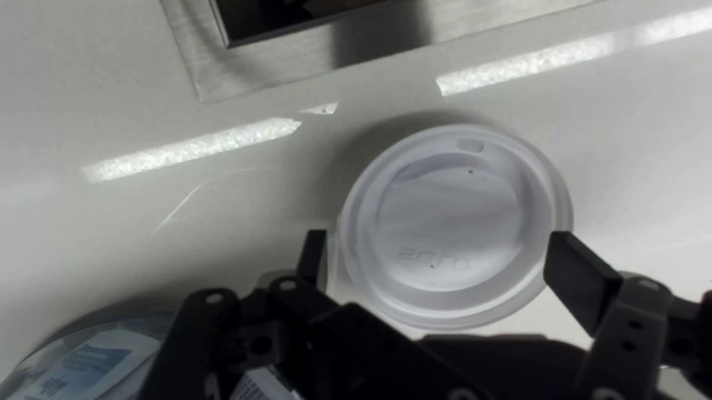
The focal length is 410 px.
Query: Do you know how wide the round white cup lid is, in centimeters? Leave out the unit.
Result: 8.0
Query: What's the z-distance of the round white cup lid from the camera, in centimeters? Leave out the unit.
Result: 16.4
